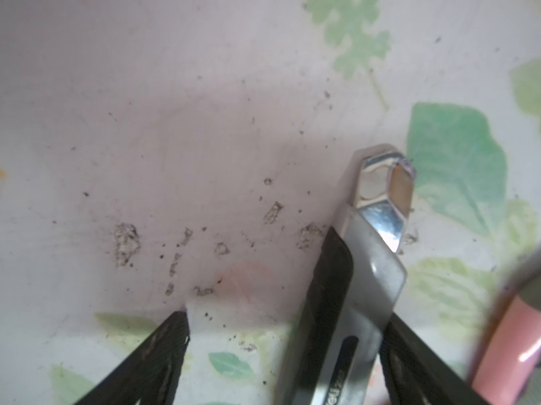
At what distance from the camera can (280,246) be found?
0.084m

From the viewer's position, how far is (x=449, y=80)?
0.064 meters

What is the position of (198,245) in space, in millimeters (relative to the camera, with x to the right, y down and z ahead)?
(-26, 15, 86)

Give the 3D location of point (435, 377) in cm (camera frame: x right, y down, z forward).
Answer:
(4.5, 4.5, 6.1)

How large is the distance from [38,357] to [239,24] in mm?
153

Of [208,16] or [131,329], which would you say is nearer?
[208,16]

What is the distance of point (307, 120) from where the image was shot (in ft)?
0.230

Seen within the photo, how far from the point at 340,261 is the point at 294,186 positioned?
0.089 ft

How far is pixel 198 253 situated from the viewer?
0.285 ft

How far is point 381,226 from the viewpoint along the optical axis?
0.071 meters

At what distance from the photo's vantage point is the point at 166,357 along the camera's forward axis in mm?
84

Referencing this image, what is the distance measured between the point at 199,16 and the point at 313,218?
0.067 metres

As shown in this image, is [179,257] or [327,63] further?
[179,257]

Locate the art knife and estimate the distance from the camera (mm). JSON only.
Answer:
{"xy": [363, 298], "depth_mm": 72}

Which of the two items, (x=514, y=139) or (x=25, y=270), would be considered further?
(x=25, y=270)

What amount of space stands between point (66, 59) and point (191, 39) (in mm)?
38

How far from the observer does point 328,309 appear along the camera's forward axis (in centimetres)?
7.5

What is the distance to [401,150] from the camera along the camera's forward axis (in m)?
0.071
